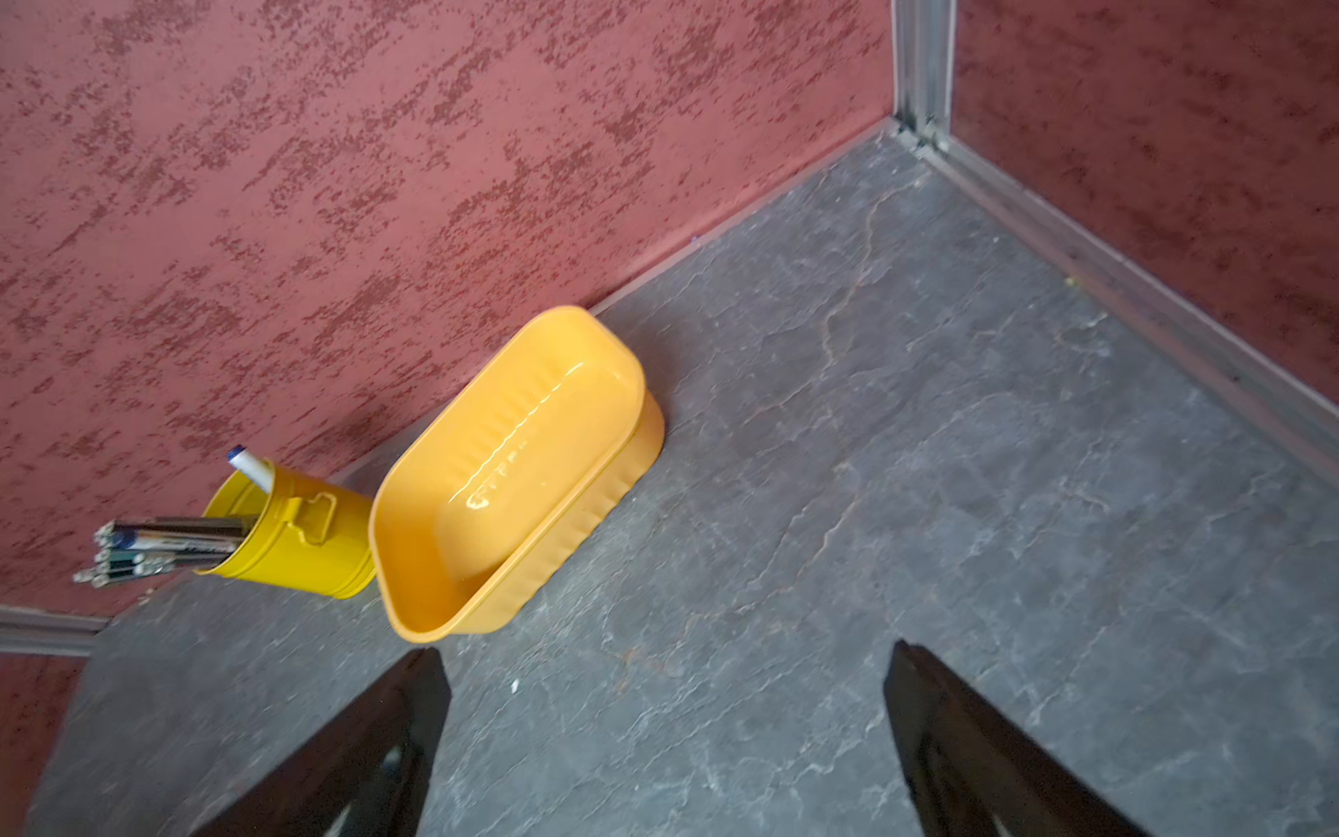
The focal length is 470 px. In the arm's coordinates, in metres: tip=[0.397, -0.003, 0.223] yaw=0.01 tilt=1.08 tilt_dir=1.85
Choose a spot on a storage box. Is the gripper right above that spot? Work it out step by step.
Storage box: pixel (609, 494)
Spot straight below the gripper: (833, 705)
Offset right in the image ≈ -0.131 m
Offset up in the image ≈ 0.123 m
Image right, in the arm's axes = (cos(yaw), sin(yaw)) = (cos(0.01), sin(0.01)) = (1.000, 0.010)
Image up, in the arm's axes = (-sin(yaw), cos(yaw)) = (-0.010, 1.000)
Move = offset right * image right + offset up * image up = -0.131 * (1.000, 0.010) + 0.123 * (-0.010, 1.000) = (-0.132, 0.122) m
New position = tip + move = (0.397, -0.003) + (-0.132, 0.122) = (0.265, 0.119) m
Distance to move = sqrt((-0.132)^2 + 0.122^2) = 0.180 m
Lined up (within 0.02 m)? 0.180 >= 0.02, so no
